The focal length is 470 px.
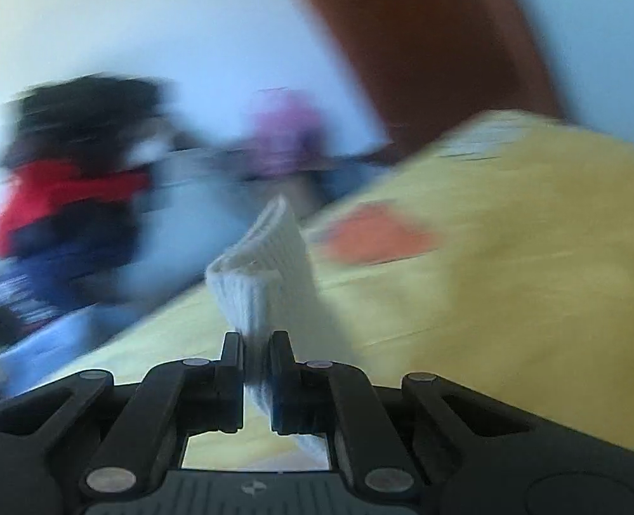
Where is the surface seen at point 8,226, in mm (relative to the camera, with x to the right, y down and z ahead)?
(-1129, -105, 1485)

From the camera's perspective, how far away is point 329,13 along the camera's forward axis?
6.286ft

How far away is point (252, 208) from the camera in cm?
176.7

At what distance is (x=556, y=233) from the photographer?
309mm

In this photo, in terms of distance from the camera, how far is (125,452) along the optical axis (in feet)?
0.202

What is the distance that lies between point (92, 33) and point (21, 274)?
1179 mm

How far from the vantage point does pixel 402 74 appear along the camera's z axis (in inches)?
80.61

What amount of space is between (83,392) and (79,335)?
755 millimetres

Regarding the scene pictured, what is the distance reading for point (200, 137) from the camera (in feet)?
6.673

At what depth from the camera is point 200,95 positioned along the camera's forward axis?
2022 mm

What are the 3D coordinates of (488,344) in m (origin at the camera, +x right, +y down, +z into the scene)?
(0.104, 0.052, 0.270)

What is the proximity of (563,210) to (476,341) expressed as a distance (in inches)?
5.06

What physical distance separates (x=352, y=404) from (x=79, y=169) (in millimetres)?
1742

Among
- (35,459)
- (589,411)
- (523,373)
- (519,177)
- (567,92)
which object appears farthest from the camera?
(567,92)

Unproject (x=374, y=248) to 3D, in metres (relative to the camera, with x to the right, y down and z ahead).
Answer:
(0.053, -0.008, 0.442)

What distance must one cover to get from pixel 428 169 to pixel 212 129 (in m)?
1.749

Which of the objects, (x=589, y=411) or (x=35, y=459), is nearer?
(x=35, y=459)

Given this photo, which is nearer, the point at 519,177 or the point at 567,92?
the point at 519,177

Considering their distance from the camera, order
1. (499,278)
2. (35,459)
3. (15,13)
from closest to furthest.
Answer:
(35,459) → (499,278) → (15,13)

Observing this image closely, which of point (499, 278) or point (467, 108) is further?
point (467, 108)

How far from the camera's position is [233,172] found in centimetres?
179.8

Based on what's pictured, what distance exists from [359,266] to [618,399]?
270mm

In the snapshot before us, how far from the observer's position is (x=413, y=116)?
6.950 feet
